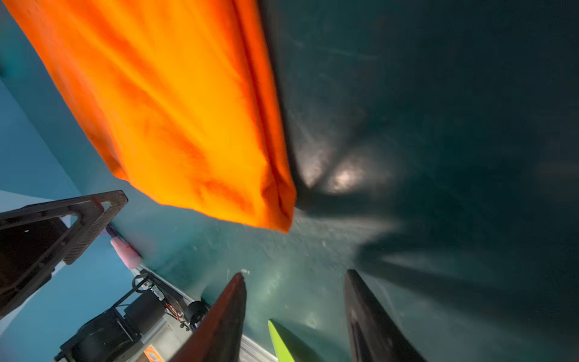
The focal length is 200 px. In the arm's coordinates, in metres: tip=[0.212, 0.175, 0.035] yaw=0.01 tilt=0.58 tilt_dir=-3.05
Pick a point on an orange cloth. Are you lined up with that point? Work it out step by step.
Orange cloth: pixel (159, 71)
Spot straight below the gripper: (309, 250)
Error right in the image ≈ -0.078 m
Error up in the image ≈ 0.081 m
Image right, in the arm's axes = (cos(yaw), sin(yaw)) = (cos(0.01), sin(0.01)) = (1.000, 0.010)
Image up, in the arm's axes = (-sin(yaw), cos(yaw)) = (-0.010, 1.000)
Move = error right × image right + error up × image up = -0.078 × (1.000, 0.010) + 0.081 × (-0.010, 1.000) = (-0.079, 0.080) m
Goal = tip + move = (0.212, 0.175) + (-0.079, 0.080) = (0.133, 0.255) m
Distance to move = √((-0.079)² + 0.080²) = 0.112 m
Lined up (within 0.02 m)? 0.112 ≥ 0.02, so no
